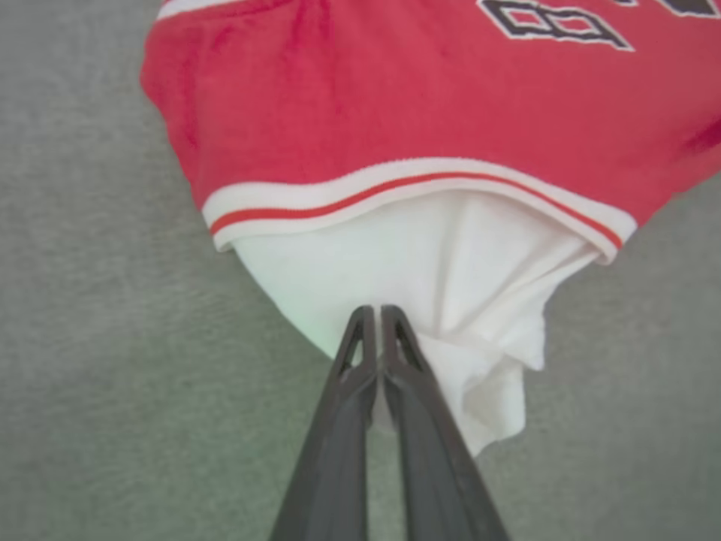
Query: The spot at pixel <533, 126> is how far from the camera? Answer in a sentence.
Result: The spot at pixel <533, 126> lies at roughly 13.9 cm from the camera.
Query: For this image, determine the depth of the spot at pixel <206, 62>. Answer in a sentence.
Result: Measured from the camera, the spot at pixel <206, 62> is 12.9 cm away.
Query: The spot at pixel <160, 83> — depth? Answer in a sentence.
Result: The spot at pixel <160, 83> lies at roughly 13.2 cm from the camera.
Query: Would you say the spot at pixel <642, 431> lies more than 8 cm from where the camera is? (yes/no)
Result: yes
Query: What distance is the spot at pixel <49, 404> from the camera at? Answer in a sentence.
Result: The spot at pixel <49, 404> sits 12.4 cm from the camera.
